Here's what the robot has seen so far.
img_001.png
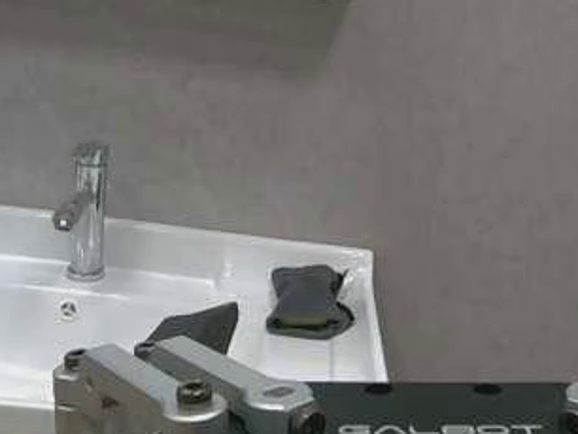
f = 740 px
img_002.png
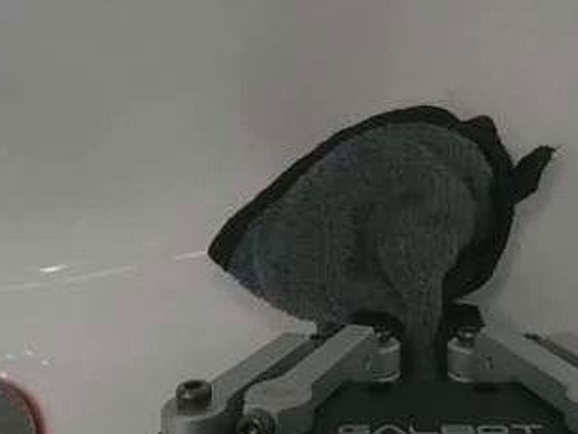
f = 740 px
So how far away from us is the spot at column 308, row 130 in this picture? 231 mm
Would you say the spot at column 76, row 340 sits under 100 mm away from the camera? Nope
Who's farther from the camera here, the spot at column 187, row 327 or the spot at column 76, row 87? The spot at column 187, row 327
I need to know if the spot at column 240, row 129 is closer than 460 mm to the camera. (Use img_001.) Nope
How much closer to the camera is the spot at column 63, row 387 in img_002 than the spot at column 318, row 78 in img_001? 772 mm
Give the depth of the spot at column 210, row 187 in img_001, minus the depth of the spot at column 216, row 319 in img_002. 831 mm
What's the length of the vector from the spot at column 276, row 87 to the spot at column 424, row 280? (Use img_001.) 364 mm
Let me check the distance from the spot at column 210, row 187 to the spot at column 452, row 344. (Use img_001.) 439 mm
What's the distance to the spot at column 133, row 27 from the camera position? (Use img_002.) 207 mm
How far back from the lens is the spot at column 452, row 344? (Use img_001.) 1137 mm
